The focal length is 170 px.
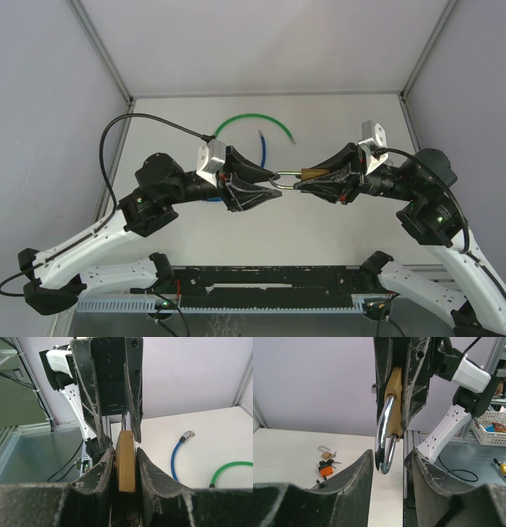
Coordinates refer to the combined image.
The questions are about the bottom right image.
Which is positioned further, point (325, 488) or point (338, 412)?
point (338, 412)

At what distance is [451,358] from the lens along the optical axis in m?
0.281

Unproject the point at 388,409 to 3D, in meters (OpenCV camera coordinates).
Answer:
(0.008, -0.018, 0.139)

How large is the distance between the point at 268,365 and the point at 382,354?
0.739 m

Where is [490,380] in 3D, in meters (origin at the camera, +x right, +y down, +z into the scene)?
(0.294, -0.139, 0.426)

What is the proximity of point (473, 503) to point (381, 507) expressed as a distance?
563mm

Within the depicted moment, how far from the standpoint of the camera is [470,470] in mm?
653

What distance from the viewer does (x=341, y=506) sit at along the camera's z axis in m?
0.058

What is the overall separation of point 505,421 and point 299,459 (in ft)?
3.360

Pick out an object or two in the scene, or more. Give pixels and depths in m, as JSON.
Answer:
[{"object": "small brass padlock", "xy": [325, 454], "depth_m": 0.727}]

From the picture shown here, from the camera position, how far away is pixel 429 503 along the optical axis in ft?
0.227

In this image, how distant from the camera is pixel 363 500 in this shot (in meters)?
0.095

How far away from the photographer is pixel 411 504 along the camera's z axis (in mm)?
554

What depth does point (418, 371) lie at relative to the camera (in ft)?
0.561

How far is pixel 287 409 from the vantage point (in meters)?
0.859

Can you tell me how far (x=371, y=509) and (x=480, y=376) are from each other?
19.59 inches

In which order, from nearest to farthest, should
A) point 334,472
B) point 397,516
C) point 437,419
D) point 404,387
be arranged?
point 404,387, point 397,516, point 334,472, point 437,419

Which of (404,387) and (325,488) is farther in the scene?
(404,387)
